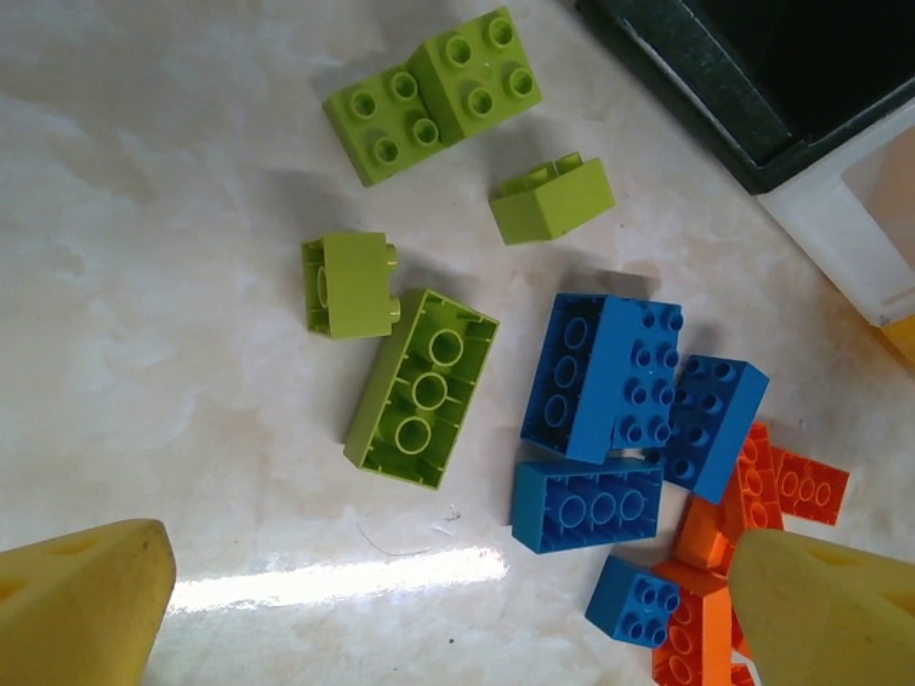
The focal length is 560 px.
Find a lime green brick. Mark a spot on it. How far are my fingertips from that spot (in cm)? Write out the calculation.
Where the fingertips would meet: at (452, 553), depth: about 9.4 cm
Lime green brick: at (472, 70), depth: about 17.6 cm
Ahead = object depth - fingertip depth = 17.6 - 9.4 = 8.2 cm
Right of the fingertips: about 0.7 cm
Down from the fingertips: about -12.1 cm
Total distance = sqrt(ahead^2 + right^2 + down^2) = sqrt(8.2^2 + 0.7^2 + (-12.1)^2) = 14.6 cm
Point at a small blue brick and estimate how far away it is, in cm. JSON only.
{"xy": [569, 503], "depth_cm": 23.1}
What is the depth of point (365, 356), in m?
0.205
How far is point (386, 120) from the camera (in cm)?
18.8
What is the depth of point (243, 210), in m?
0.182
